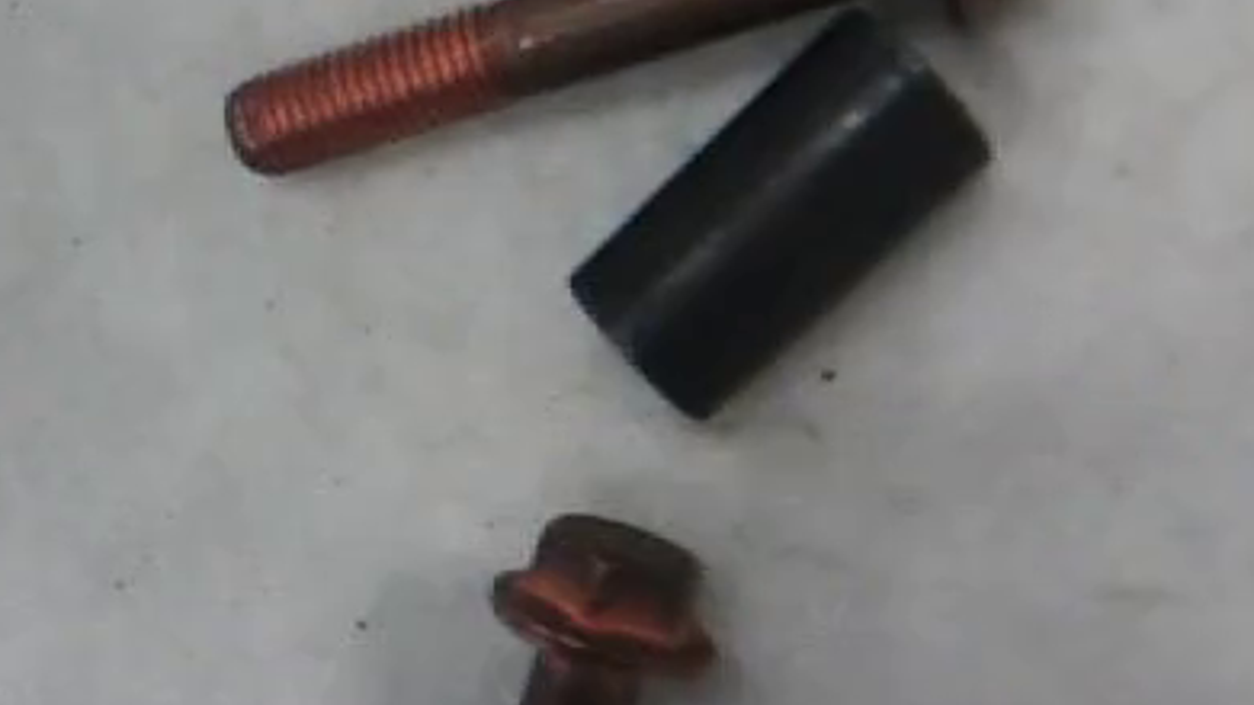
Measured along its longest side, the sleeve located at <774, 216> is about 0.033 meters.
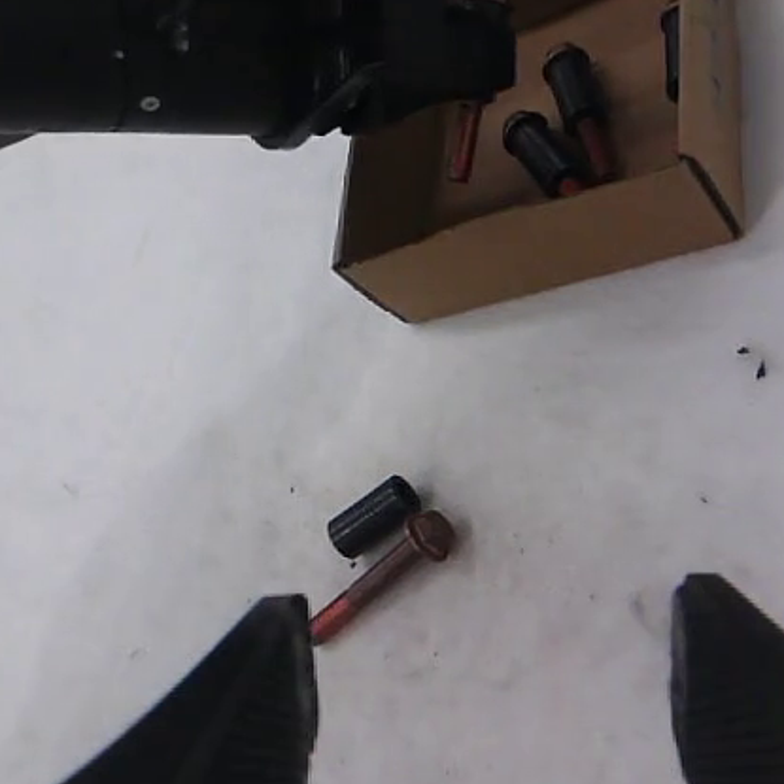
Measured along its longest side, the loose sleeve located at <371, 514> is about 0.036 meters.
